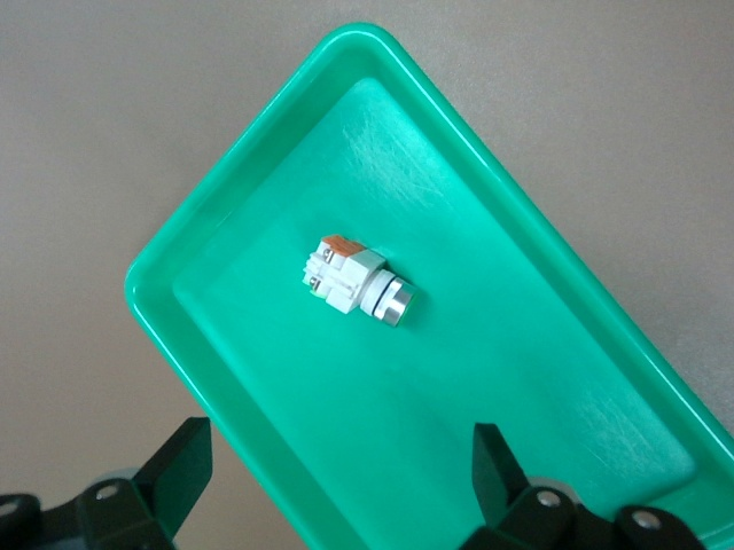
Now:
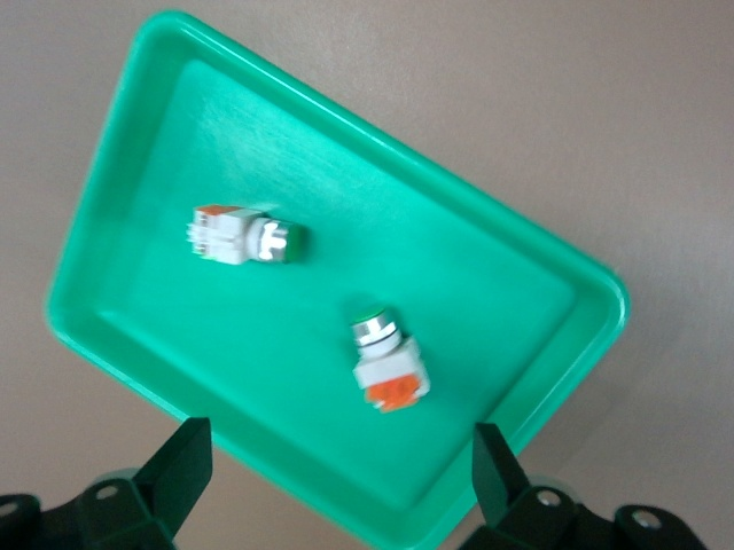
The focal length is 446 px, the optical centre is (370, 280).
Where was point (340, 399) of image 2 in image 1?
[390, 470]
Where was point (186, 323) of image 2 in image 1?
[259, 335]
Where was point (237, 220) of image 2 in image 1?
[365, 270]
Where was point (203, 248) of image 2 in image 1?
[314, 281]
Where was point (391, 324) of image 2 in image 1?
hidden
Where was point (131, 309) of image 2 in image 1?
[207, 300]
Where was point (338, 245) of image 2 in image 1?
[453, 322]
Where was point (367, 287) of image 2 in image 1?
[466, 374]
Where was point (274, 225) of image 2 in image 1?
[398, 285]
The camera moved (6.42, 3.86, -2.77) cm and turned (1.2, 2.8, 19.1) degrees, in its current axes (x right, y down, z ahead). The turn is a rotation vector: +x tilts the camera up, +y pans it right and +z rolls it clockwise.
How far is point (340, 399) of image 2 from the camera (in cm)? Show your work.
Match in image 1: (390, 470)
Lens distortion: small
Without the rotation = (390, 470) rotated by (-1.2, -2.8, -19.1) degrees = (432, 467)
Parallax in x = 432 - 340 = 92 px
Pixels from centre = 432 - 370 = 62 px
Depth = (focal length * move right - pixels from centre * move ahead) / parallax = (446 * 6.42 - 62 * (-2.77)) / 92 = (2863.32 - (-171.74)) / 92 = 3035.06 / 92 = 33.0 cm
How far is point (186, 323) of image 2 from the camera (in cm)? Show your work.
Match in image 1: (259, 335)
Lens distortion: small
Without the rotation = (259, 335) rotated by (-1.2, -2.8, -19.1) degrees = (262, 383)
Parallax in x = 262 - 186 = 76 px
Pixels from centre = 262 - 370 = -108 px
Depth = (focal length * move right - pixels from centre * move ahead) / parallax = (446 * 6.42 - (-108) * (-2.77)) / 76 = (2863.32 - 299.16) / 76 = 2564.16 / 76 = 33.7 cm
